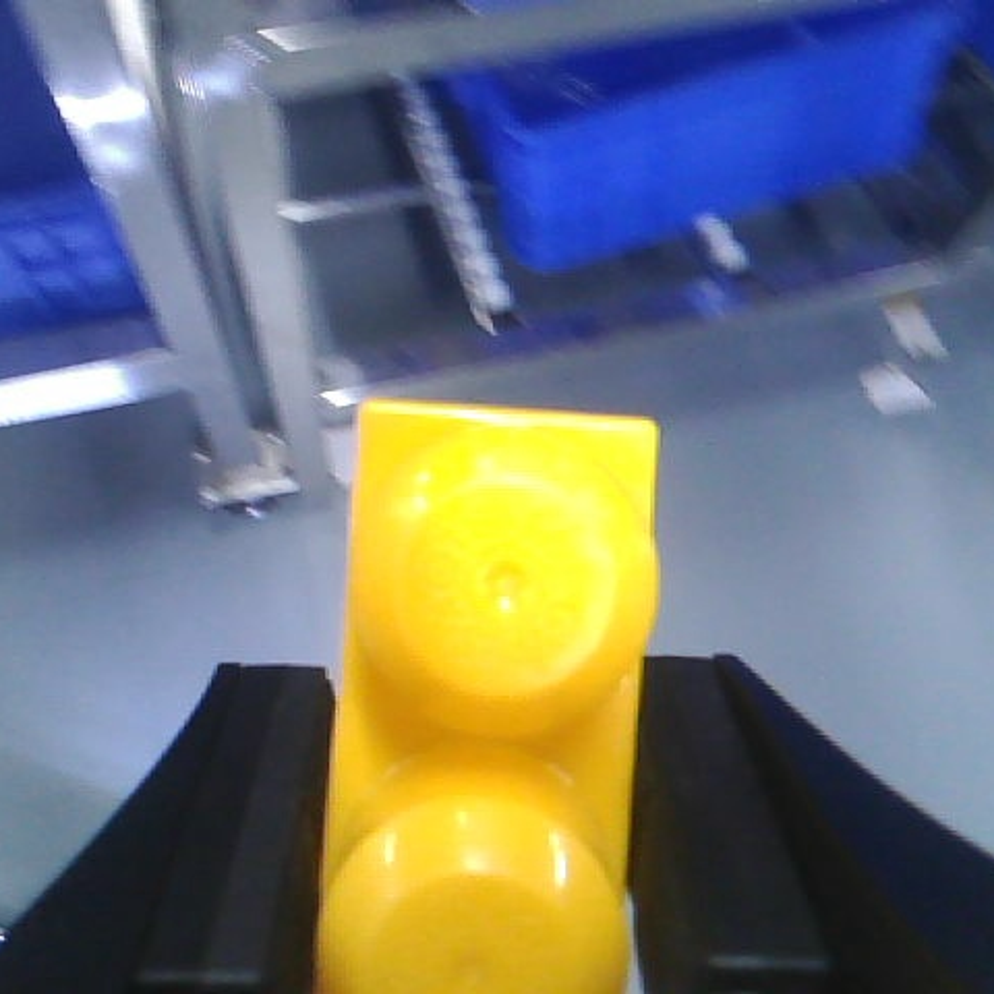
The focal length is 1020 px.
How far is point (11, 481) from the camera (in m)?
1.130
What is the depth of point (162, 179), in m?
0.610
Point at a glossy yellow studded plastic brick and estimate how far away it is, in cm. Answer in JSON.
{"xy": [489, 705], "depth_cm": 9.6}
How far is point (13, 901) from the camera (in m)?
0.981
